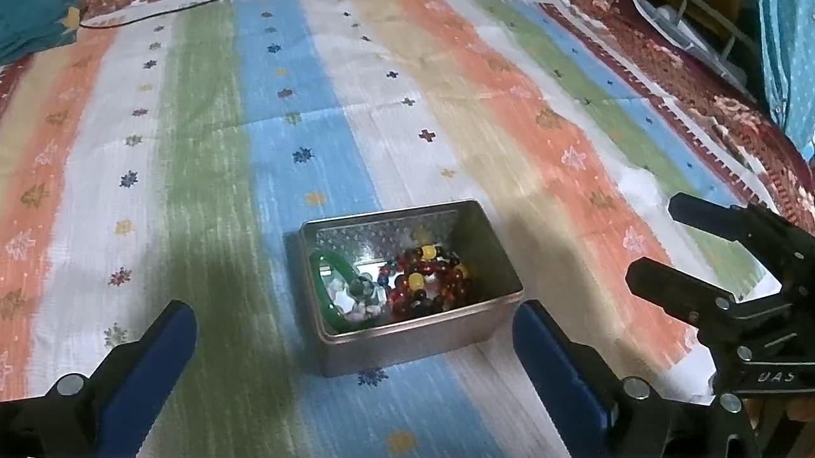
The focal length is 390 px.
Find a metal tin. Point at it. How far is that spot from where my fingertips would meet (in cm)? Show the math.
Where the fingertips would meet: at (353, 298), depth: about 13.1 cm
Metal tin: at (370, 237), depth: about 29.8 cm
Forward = object depth - fingertip depth = 29.8 - 13.1 = 16.7 cm
Right of the fingertips: about 1.3 cm
Down from the fingertips: about -0.3 cm
Total distance = sqrt(forward^2 + right^2 + down^2) = sqrt(16.7^2 + 1.3^2 + (-0.3)^2) = 16.8 cm
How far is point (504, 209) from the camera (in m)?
0.375
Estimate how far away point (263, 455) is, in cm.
21.2
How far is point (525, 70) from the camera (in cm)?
57.6
